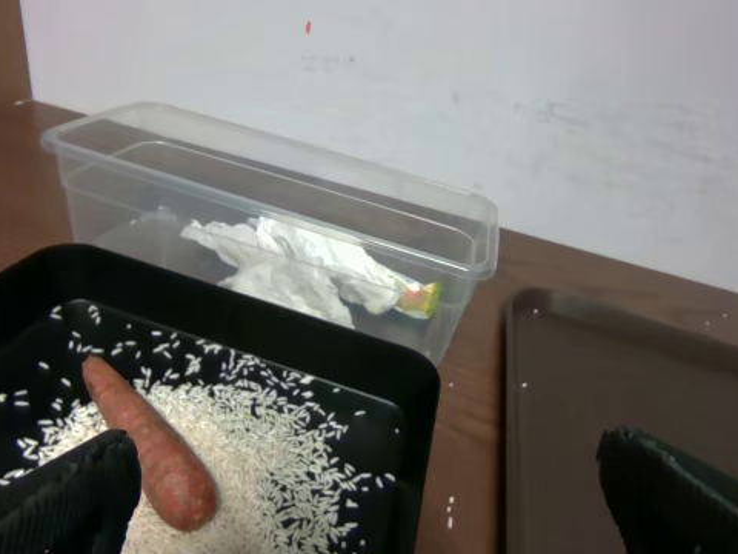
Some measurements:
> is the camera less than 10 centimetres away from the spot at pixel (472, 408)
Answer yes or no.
No
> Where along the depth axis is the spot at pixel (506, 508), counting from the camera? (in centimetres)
27.8 centimetres
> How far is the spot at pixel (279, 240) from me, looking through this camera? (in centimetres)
32.7 centimetres
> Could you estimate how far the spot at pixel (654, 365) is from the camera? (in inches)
17.1 inches
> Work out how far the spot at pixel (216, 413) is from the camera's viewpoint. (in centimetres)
29.1 centimetres
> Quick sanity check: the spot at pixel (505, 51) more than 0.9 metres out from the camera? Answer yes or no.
No
